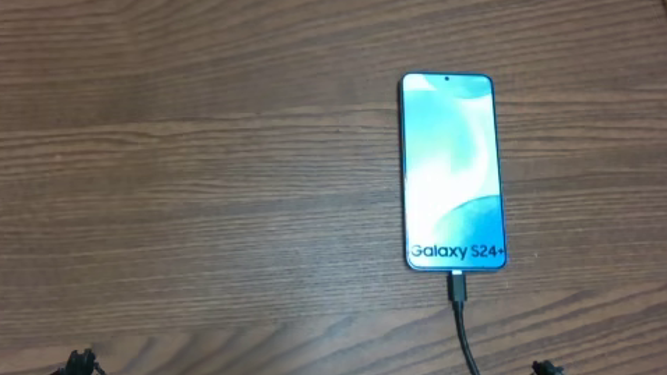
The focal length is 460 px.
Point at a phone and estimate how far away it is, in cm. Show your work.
Pixel: (454, 222)
Opposite edges: (449, 74), (456, 269)
Size in pixels = sqrt((456 - 449)^2 + (269 - 74)^2) = 195 px
True size ≈ 15.6 cm
Depth = focal length * true size / size in pixels = 460 * 15.6 / 195 = 36.8 cm
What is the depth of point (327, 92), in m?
0.36
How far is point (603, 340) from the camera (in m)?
0.34
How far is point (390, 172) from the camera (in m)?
0.35
